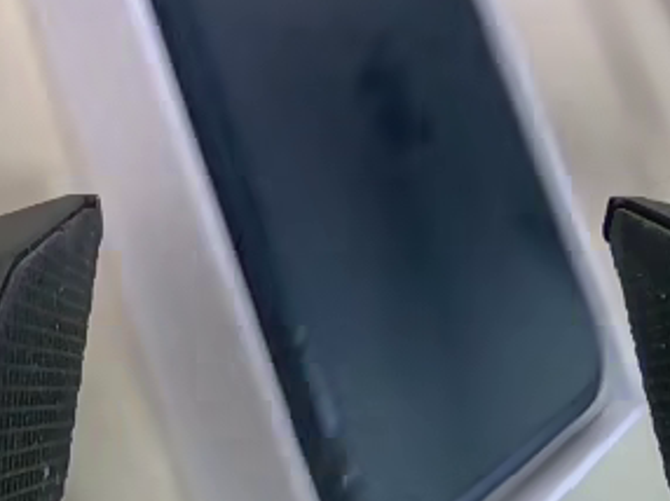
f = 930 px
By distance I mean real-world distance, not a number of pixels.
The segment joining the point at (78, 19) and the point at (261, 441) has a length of 6.0 centimeters.
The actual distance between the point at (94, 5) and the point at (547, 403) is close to 9.9 centimeters.
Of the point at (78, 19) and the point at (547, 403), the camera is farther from the point at (547, 403).
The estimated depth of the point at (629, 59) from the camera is 30.6 centimeters.
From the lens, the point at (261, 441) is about 11.4 centimeters away.
